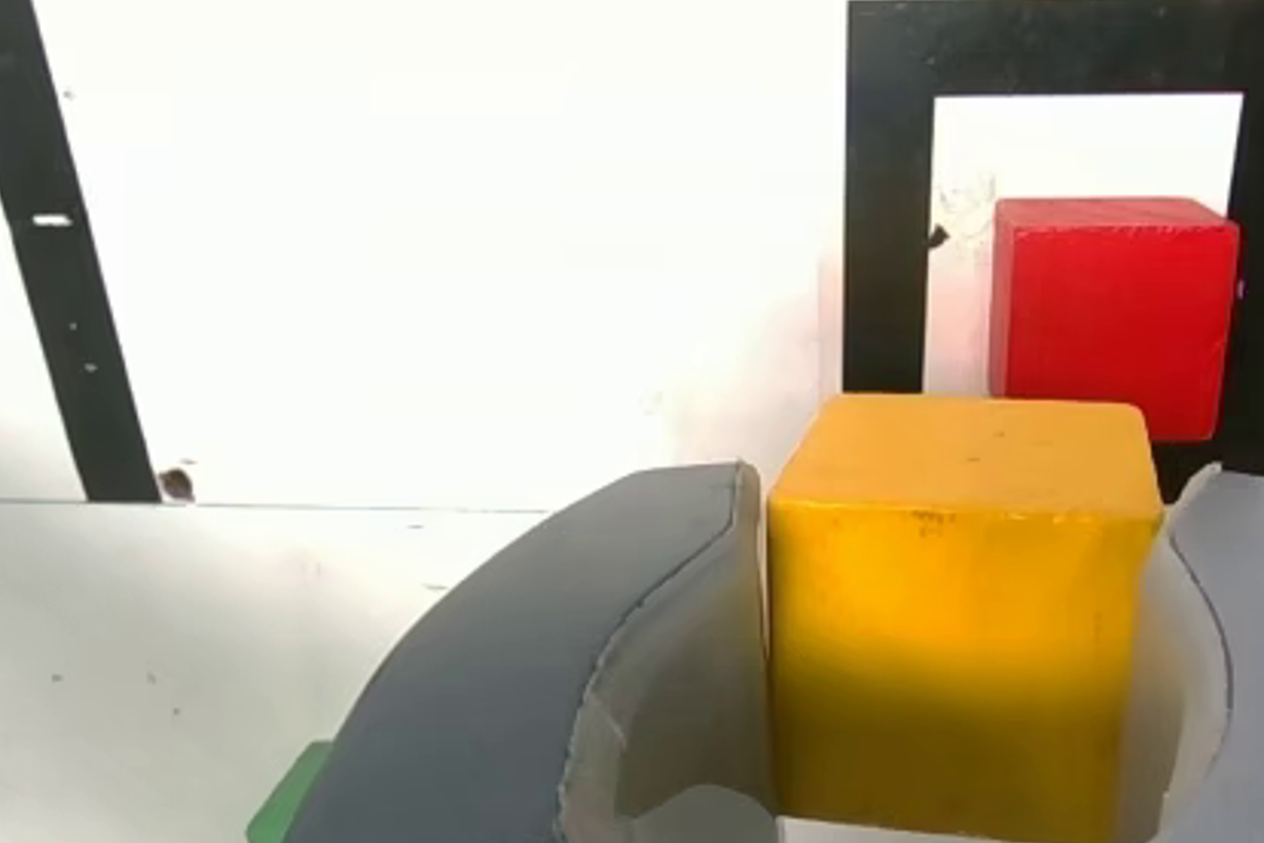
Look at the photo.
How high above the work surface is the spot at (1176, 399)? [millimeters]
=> Roughly 44 mm.
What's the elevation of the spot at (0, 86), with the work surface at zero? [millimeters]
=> Roughly 0 mm.
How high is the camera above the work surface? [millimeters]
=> Roughly 264 mm.
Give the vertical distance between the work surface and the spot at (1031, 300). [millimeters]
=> Roughly 42 mm.
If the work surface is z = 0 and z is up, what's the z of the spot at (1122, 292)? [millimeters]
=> Roughly 42 mm.
